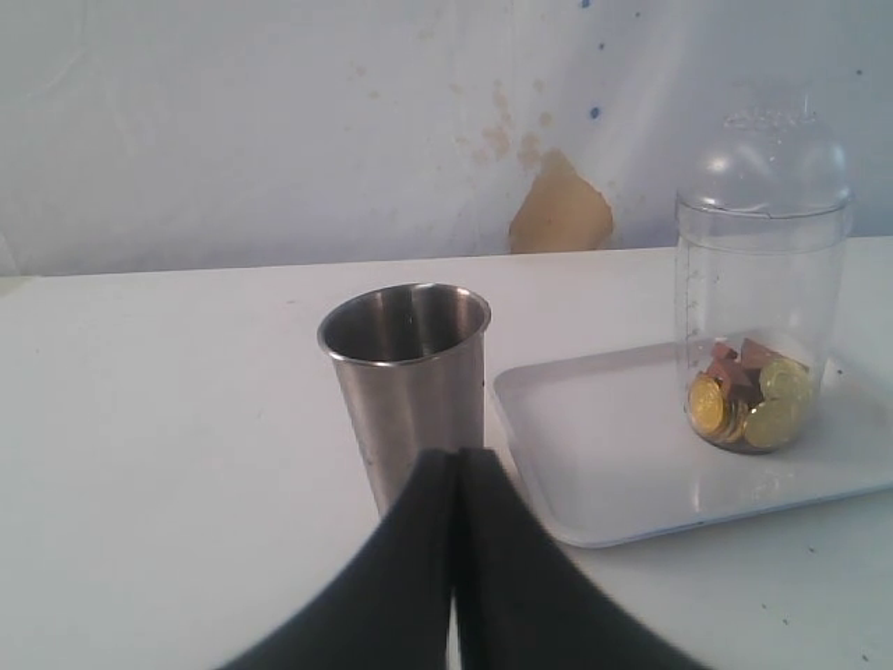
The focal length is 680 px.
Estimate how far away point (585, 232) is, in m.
0.730
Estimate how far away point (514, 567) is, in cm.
7.9
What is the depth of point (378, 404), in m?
0.317
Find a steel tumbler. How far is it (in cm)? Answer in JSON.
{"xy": [408, 384], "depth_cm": 30.5}
